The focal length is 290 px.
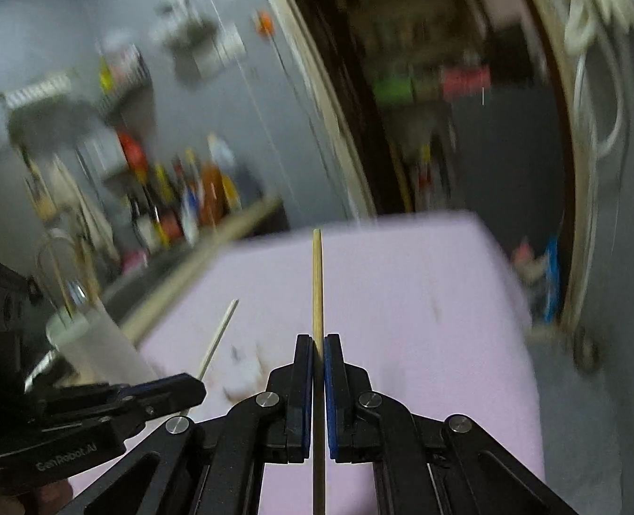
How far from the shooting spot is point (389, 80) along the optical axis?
1.583 m

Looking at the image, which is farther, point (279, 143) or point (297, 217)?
point (297, 217)

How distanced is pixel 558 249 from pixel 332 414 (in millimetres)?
1184

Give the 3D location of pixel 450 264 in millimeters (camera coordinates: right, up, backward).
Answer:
(146, -7, -294)

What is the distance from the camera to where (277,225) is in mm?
936

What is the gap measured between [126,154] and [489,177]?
4.481ft

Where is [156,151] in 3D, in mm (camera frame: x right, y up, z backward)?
(-604, 407, -919)

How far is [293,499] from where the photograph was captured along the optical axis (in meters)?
0.136

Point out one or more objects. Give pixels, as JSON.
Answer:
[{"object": "grey wall", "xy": [42, 36]}]

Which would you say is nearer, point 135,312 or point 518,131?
point 135,312

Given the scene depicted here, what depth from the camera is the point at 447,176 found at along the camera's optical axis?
146.7cm

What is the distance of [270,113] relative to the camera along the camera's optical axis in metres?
0.744

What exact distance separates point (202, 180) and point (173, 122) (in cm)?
28.5

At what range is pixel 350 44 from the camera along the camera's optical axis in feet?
4.863

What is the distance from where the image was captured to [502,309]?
8.38 inches

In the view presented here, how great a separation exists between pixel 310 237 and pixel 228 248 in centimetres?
21.0

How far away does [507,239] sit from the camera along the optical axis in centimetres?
104.7

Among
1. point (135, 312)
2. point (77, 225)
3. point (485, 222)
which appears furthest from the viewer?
point (485, 222)
